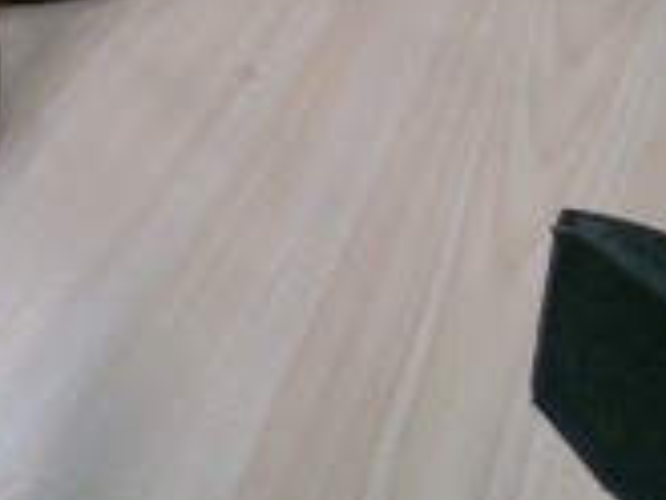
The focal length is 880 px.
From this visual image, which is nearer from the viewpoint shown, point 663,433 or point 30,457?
point 663,433

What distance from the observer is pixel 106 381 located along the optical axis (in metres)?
0.177

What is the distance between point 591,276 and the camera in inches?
3.78

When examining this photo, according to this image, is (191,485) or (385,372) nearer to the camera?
(191,485)

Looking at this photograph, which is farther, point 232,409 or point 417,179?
point 417,179

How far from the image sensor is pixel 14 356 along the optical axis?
0.566 feet

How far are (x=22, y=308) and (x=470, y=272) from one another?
0.105m

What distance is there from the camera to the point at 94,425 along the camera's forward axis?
171 millimetres

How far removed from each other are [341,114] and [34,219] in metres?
0.088

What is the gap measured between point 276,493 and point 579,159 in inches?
5.09

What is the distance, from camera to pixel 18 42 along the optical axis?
21.8 cm

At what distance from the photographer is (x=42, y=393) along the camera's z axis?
0.171m

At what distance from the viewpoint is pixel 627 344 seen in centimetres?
9.1

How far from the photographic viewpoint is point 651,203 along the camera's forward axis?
0.250m

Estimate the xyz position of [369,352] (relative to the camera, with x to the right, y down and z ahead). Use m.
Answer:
(0.007, 0.022, 0.200)

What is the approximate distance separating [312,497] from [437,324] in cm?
5.2

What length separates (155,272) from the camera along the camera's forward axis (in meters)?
0.194

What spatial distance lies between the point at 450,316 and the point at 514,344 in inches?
0.60

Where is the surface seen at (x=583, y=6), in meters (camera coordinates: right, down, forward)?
(0.075, -0.076, 0.291)

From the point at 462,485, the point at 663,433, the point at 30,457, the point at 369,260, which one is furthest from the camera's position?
the point at 369,260

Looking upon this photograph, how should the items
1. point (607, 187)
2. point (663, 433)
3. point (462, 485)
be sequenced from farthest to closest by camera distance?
1. point (607, 187)
2. point (462, 485)
3. point (663, 433)

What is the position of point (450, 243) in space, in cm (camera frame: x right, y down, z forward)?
(2.7, -0.2, 22.3)

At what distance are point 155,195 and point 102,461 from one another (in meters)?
0.066
